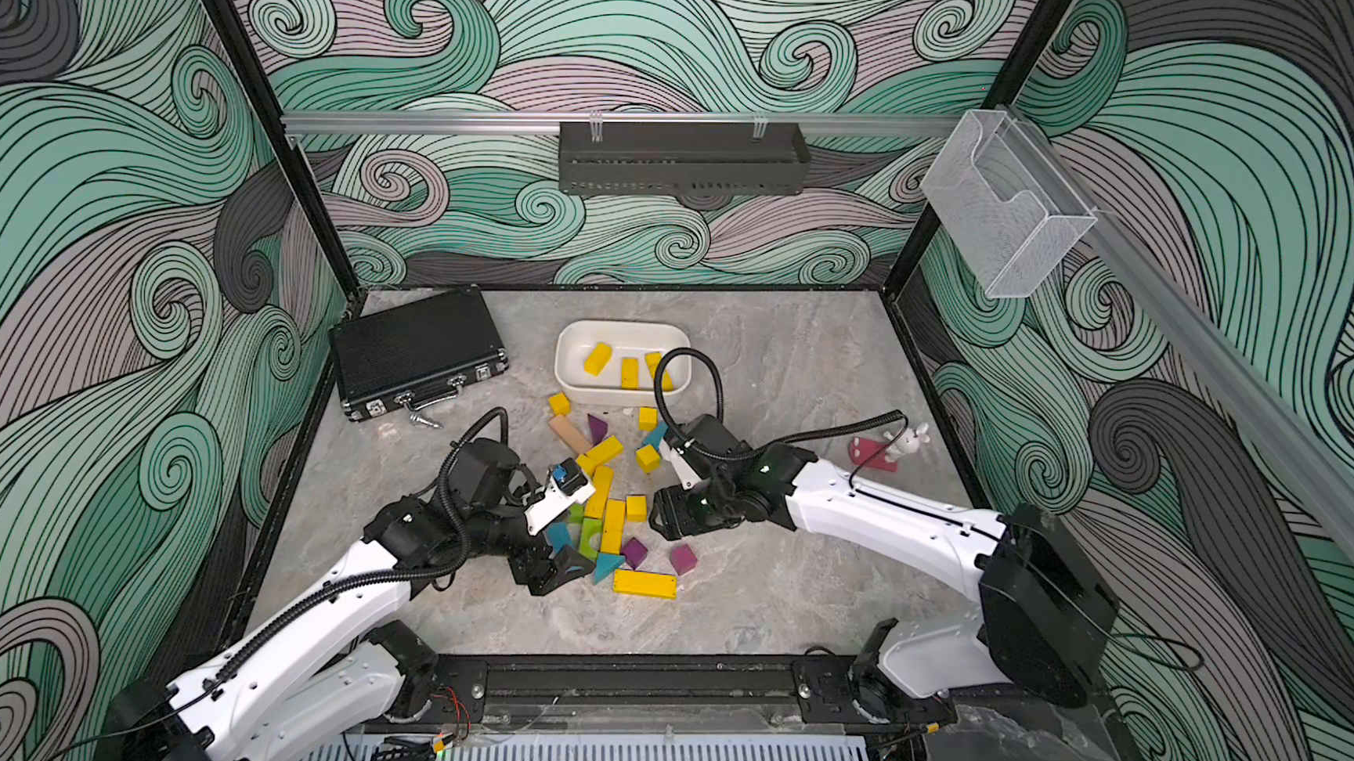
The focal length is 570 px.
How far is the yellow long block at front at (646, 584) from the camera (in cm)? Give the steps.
True span ≈ 9.5 cm
Edge pixels: (613, 581), (678, 587)
Apparent span = √((678 − 613)² + (587 − 581)²) = 65 px
Depth = focal length × true span ÷ apparent span = 570 × 9.5 ÷ 65 = 83.3 cm
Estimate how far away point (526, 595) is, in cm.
83.5
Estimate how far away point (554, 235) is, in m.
1.18
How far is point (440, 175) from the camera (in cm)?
107.5
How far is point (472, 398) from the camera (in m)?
1.06
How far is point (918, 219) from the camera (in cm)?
114.5
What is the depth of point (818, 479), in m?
0.57
